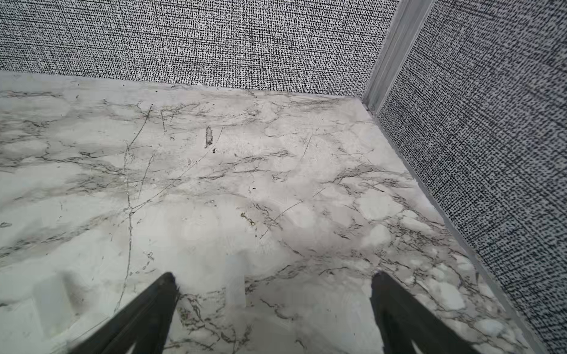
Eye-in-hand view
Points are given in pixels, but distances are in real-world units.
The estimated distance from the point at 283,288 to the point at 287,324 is 1.0in.
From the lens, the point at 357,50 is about 16.3in away.
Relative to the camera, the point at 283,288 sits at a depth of 6.9in.
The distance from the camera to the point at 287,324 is 6.2in.
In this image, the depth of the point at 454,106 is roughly 12.1in.
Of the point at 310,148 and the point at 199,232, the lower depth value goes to the point at 199,232.
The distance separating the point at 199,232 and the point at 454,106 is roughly 15.1in.
